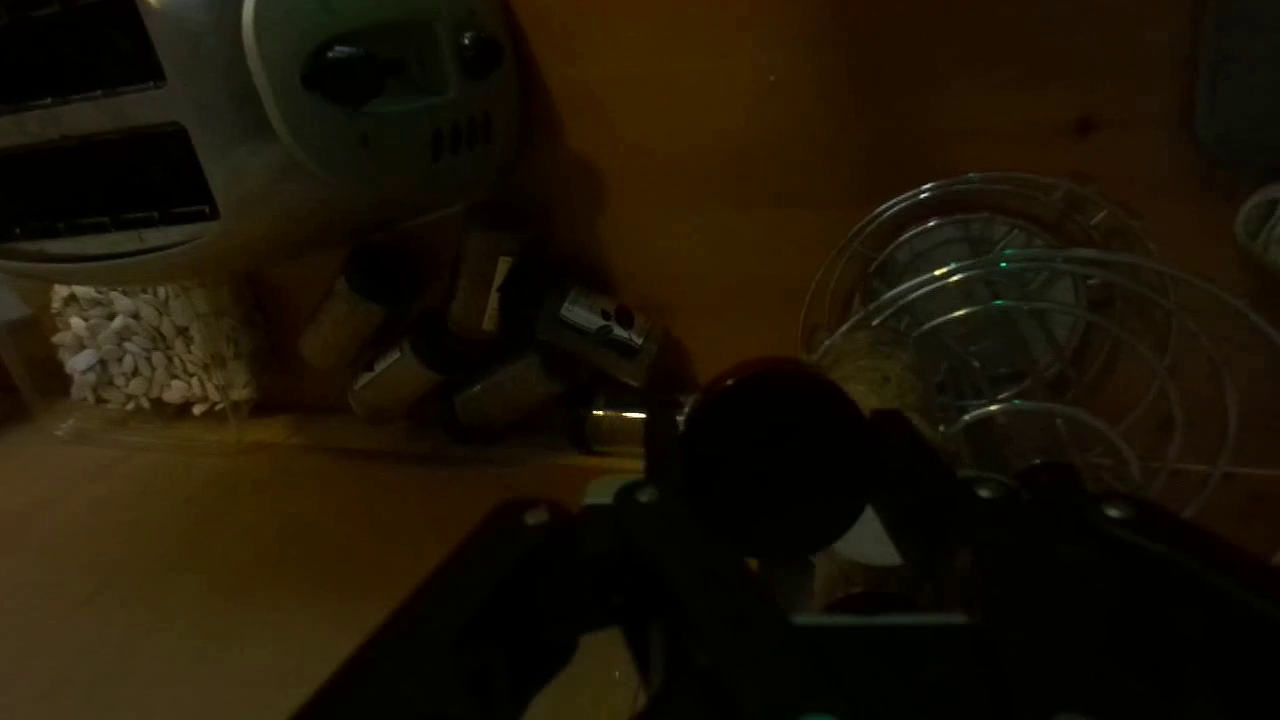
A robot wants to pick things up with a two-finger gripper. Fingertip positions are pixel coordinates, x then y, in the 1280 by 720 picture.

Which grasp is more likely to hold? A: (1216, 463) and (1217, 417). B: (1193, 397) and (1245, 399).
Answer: B

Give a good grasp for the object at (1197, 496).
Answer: [[1185, 440], [1248, 441]]

